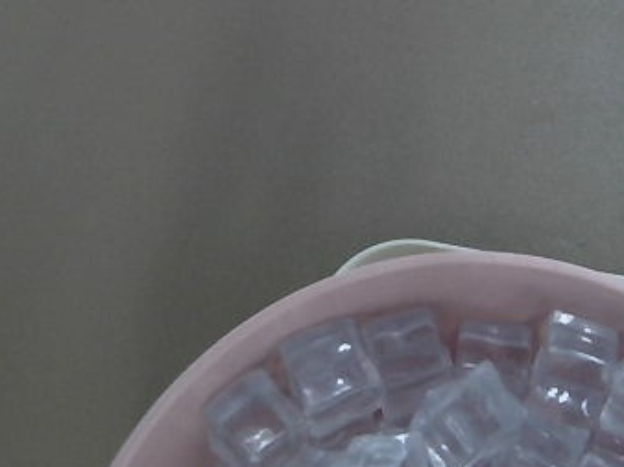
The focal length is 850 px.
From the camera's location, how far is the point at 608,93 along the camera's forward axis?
13.79 inches

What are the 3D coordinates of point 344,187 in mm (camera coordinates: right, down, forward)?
(13, -19, 349)

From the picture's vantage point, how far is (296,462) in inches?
9.35

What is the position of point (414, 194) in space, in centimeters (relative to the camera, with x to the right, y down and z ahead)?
(4.2, -1.6, 34.4)

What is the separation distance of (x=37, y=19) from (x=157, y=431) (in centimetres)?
24.2

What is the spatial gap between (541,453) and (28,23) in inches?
11.64

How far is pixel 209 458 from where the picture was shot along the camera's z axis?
24.8cm

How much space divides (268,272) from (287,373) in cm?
10.4

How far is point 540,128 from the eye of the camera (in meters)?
0.348

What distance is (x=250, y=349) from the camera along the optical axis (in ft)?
0.762

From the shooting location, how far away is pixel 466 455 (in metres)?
0.232

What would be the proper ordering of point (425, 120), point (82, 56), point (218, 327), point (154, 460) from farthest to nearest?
point (82, 56)
point (425, 120)
point (218, 327)
point (154, 460)

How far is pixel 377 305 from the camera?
0.793 feet

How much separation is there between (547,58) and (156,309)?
0.635 ft

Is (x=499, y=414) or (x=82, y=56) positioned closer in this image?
(x=499, y=414)

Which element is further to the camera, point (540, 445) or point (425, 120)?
point (425, 120)

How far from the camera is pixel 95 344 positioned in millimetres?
338

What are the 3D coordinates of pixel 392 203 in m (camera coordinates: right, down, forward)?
(0.033, -0.012, 0.344)

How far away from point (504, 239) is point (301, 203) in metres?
0.083

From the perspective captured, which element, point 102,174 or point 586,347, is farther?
point 102,174

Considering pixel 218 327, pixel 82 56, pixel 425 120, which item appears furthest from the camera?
pixel 82 56

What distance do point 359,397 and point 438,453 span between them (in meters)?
0.027

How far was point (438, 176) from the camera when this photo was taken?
1.136 ft
